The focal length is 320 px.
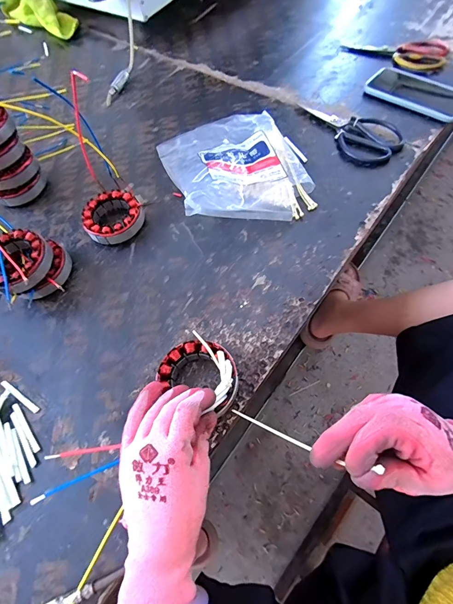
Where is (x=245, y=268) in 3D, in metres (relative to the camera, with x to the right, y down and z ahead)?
(0.026, -0.045, 0.434)

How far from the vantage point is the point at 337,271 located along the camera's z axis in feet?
1.385

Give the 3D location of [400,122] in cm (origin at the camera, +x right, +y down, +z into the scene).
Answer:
(28.9, -29.7, 52.8)

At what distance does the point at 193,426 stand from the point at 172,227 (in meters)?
0.315

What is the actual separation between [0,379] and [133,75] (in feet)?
2.121

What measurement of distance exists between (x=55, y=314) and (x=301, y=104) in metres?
0.544

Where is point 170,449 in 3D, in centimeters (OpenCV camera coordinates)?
(-4.4, 11.4, 24.7)

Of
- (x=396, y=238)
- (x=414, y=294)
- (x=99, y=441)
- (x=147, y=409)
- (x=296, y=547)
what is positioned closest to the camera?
(x=147, y=409)

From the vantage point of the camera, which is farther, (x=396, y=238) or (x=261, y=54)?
(x=396, y=238)

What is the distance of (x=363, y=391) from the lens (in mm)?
880

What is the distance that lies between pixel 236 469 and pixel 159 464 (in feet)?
2.179

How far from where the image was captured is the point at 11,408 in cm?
37.0

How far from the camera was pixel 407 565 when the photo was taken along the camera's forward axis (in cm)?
32.4

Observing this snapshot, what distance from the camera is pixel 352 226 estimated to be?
0.452 metres

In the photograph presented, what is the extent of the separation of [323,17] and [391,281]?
2.354 feet

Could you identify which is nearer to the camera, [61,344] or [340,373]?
[61,344]

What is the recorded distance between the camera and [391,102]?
0.556 meters

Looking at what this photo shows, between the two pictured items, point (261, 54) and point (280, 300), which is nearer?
point (280, 300)

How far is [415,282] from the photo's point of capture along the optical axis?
1.001 meters

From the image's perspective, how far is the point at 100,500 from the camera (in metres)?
0.326

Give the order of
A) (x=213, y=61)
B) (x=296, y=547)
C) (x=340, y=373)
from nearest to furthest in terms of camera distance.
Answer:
(x=213, y=61) → (x=296, y=547) → (x=340, y=373)

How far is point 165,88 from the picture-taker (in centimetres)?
64.3

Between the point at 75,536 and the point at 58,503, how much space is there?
3.6 cm
